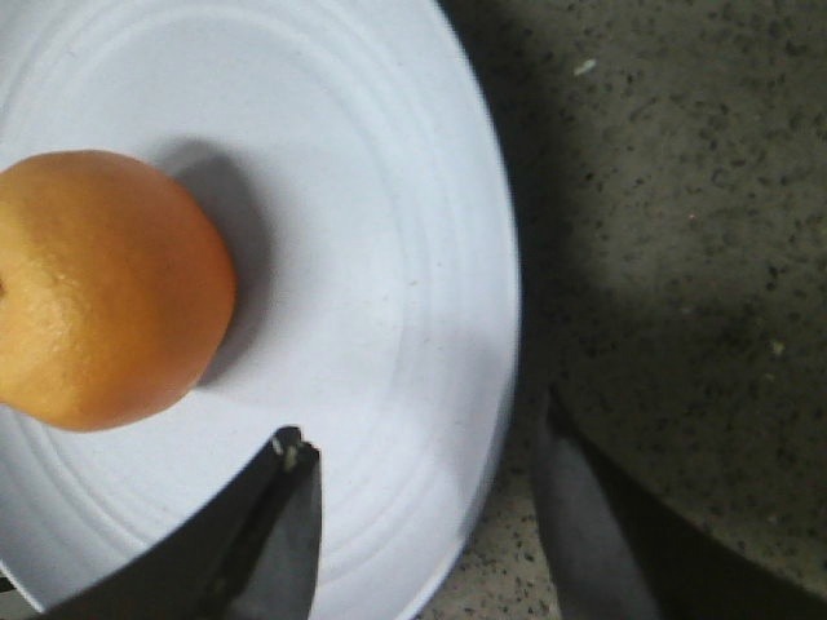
**Question:** I need to point straight at the orange. How much left/right, how much up/down (cm)?
**Answer:** left 7.0, up 2.3

**Question:** Looking at this frame, how far are the fingertips from the plate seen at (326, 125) (cm)?
**Answer:** 9.9

**Question:** Report the distance the orange lies ahead of the fingertips along the gripper's heading. In cm, please.
**Answer:** 4.0

